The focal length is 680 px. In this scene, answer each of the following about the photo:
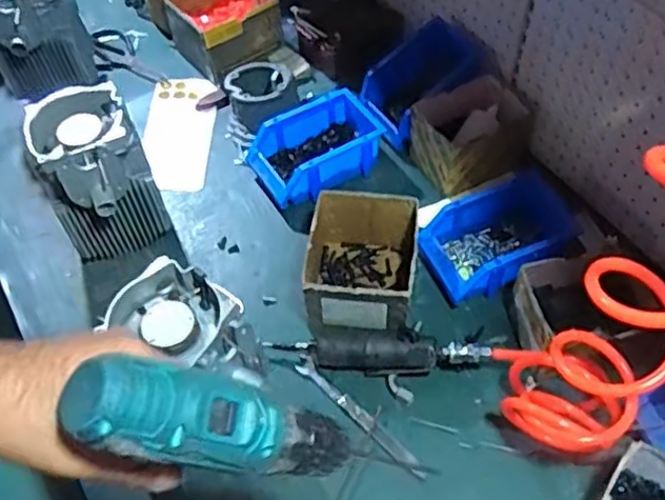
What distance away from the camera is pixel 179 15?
1141 mm

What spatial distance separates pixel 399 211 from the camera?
87.4 centimetres

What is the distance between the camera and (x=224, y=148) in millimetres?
1091

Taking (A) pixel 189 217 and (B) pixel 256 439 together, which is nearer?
(B) pixel 256 439

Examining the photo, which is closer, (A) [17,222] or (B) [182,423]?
(B) [182,423]

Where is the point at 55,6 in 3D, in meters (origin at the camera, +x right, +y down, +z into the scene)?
(-0.410, -0.360, 1.036)

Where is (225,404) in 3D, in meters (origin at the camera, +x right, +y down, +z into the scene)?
(-0.057, 0.083, 0.366)

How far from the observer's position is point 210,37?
110.9cm

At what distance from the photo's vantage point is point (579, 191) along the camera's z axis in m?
0.969

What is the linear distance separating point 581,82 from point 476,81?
166mm

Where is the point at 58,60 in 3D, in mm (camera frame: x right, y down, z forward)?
(-421, -291, 1076)

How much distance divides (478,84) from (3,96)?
0.789 m

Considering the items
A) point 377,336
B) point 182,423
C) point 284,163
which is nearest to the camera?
point 182,423

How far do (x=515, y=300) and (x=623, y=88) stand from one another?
0.291 m

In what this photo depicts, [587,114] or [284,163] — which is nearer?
[587,114]

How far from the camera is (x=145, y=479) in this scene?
394mm

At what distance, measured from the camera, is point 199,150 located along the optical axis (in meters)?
1.176

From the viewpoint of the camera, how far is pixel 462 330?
0.864m

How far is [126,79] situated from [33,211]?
0.306 m

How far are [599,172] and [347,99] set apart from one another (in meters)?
0.385

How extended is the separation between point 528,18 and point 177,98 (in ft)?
1.913

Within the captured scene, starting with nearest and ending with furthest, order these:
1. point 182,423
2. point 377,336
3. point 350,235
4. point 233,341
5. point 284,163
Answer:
point 182,423
point 233,341
point 377,336
point 350,235
point 284,163

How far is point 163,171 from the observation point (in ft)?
3.839
